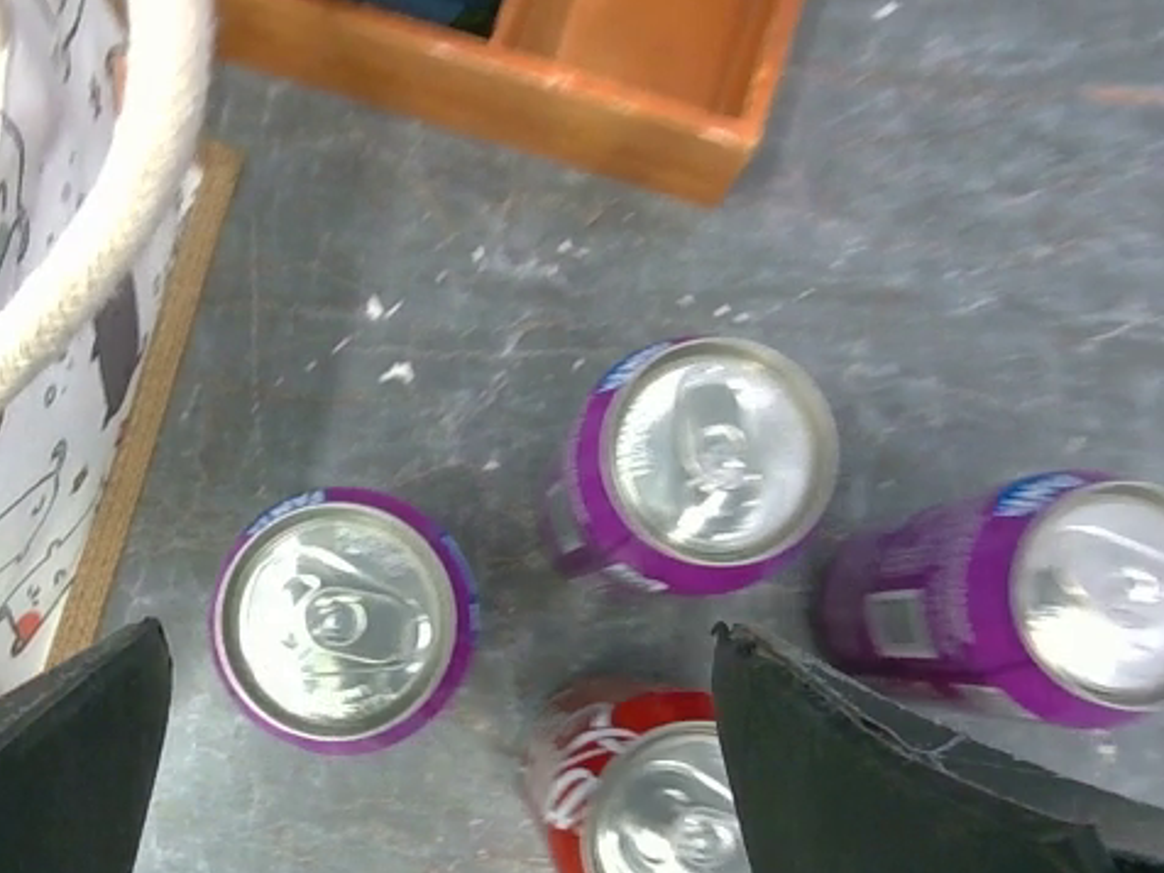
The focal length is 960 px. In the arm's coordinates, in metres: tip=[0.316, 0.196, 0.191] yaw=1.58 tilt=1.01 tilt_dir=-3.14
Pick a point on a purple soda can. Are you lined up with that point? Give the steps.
Purple soda can: pixel (343, 607)
Spot straight below the gripper: (438, 659)
Gap right in the picture: about -0.022 m
Gap up in the picture: about 0.011 m
Picture right, in the arm's axes = (cos(yaw), sin(yaw)) = (cos(1.58), sin(1.58)) = (-0.009, 1.000)
Picture up, in the arm's axes = (-sin(yaw), cos(yaw)) = (-1.000, -0.009)
Move = gap right * picture right + gap up * picture up = -0.022 * (-0.009, 1.000) + 0.011 * (-1.000, -0.009) = (-0.011, -0.022) m
New position = tip + move = (0.316, 0.196) + (-0.011, -0.022) = (0.305, 0.174) m
Distance to move = sqrt((-0.011)^2 + (-0.022)^2) = 0.025 m
Lined up (within 0.02 m)? 0.025 >= 0.02, so no
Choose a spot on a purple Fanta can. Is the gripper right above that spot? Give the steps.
Purple Fanta can: pixel (698, 478)
Spot straight below the gripper: (438, 659)
Gap right in the picture: about 0.059 m
Gap up in the picture: about 0.041 m
Picture right, in the arm's axes = (cos(yaw), sin(yaw)) = (cos(1.58), sin(1.58)) = (-0.009, 1.000)
Picture up, in the arm's axes = (-sin(yaw), cos(yaw)) = (-1.000, -0.009)
Move = gap right * picture right + gap up * picture up = 0.059 * (-0.009, 1.000) + 0.041 * (-1.000, -0.009) = (-0.042, 0.059) m
New position = tip + move = (0.316, 0.196) + (-0.042, 0.059) = (0.274, 0.255) m
Distance to move = sqrt((-0.042)^2 + 0.059^2) = 0.072 m
Lined up (within 0.02 m)? 0.072 >= 0.02, so no
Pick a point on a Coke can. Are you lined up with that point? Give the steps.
Coke can: pixel (627, 776)
Spot straight below the gripper: (438, 659)
Gap right in the picture: about 0.042 m
Gap up in the picture: about -0.026 m
Picture right, in the arm's axes = (cos(yaw), sin(yaw)) = (cos(1.58), sin(1.58)) = (-0.009, 1.000)
Picture up, in the arm's axes = (-sin(yaw), cos(yaw)) = (-1.000, -0.009)
Move = gap right * picture right + gap up * picture up = 0.042 * (-0.009, 1.000) + (-0.026) * (-1.000, -0.009) = (0.026, 0.042) m
New position = tip + move = (0.316, 0.196) + (0.026, 0.042) = (0.342, 0.238) m
Distance to move = sqrt(0.026^2 + 0.042^2) = 0.049 m
Lined up (within 0.02 m)? 0.049 >= 0.02, so no
